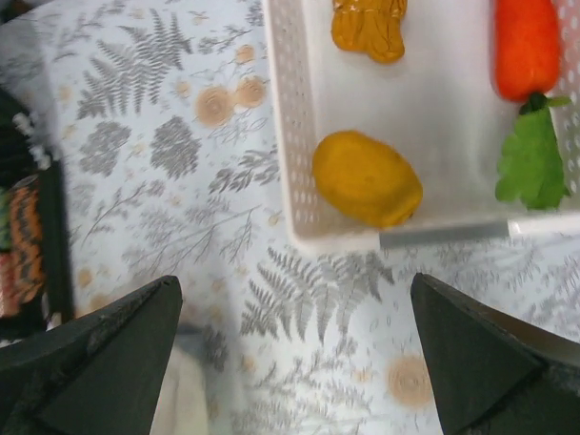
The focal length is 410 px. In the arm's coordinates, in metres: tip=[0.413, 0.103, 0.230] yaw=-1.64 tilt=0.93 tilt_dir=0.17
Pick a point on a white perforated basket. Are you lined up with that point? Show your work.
White perforated basket: at (420, 102)
Spot straight below the gripper: (376, 258)
Gap right in the picture ≈ 0.039 m
Gap up in the picture ≈ 0.130 m
Picture right, in the arm's axes = (cos(yaw), sin(yaw)) = (cos(-1.64), sin(-1.64)) = (-0.069, -0.998)
Picture up, in the arm's axes = (-sin(yaw), cos(yaw)) = (0.998, -0.069)
Move = gap right × picture right + gap up × picture up = 0.039 × (-0.069, -0.998) + 0.130 × (0.998, -0.069) = (0.127, -0.048) m
Goal = tip + move = (0.413, 0.103) + (0.127, -0.048) = (0.540, 0.055) m
Distance to move = √(0.127² + (-0.048)²) = 0.136 m
Lined up (within 0.02 m)? 0.136 ≥ 0.02, so no
